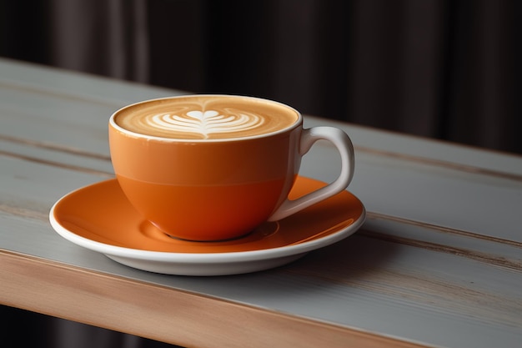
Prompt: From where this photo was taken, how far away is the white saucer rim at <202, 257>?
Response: 53.2 centimeters

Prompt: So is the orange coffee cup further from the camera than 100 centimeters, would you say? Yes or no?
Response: No

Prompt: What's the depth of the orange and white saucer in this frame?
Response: 53.2 centimeters

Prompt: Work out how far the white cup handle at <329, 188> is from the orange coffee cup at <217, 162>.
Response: 7.1 centimeters

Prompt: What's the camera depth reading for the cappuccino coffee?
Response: 58.8 centimeters

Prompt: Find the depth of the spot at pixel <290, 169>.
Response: 58.3 centimeters

